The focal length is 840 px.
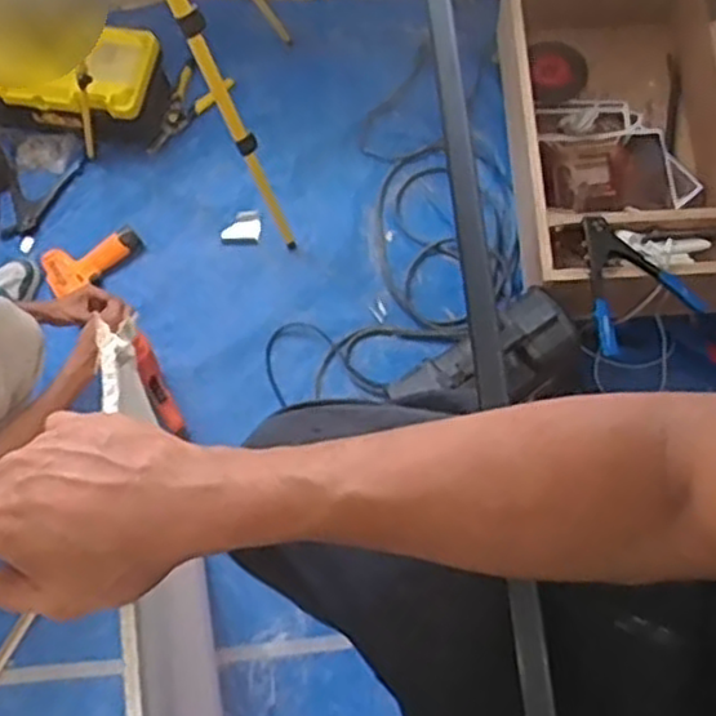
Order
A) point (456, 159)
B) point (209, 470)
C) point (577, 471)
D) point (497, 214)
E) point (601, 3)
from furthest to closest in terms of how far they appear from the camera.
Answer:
point (497, 214) > point (601, 3) > point (456, 159) > point (209, 470) > point (577, 471)

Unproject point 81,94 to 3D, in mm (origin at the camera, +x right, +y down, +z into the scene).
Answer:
(-527, -510, 1649)

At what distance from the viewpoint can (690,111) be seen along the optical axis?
1.561m

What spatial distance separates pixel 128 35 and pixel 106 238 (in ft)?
1.363

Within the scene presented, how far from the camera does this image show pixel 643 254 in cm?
135.7

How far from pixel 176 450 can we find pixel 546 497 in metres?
0.193

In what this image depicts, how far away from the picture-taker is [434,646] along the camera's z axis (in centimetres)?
48.1

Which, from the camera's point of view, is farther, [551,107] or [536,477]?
[551,107]

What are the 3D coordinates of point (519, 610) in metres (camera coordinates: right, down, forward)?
(0.092, 0.141, 0.477)

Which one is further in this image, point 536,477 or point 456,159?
point 456,159

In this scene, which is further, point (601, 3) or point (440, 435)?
point (601, 3)

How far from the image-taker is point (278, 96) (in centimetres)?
180.1

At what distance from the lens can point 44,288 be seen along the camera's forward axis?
68.30 inches

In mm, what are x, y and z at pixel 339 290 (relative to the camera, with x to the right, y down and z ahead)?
(-32, -137, 1691)

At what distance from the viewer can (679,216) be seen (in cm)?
137.1

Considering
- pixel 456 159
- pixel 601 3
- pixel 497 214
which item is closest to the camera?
pixel 456 159

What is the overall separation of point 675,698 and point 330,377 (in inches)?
48.62

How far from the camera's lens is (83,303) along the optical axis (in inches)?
61.26

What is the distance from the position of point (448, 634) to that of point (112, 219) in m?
1.449

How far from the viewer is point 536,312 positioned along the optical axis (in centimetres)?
135.1

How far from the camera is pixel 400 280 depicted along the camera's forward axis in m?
1.683

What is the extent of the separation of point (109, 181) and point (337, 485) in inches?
61.73

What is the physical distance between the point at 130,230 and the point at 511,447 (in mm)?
1461
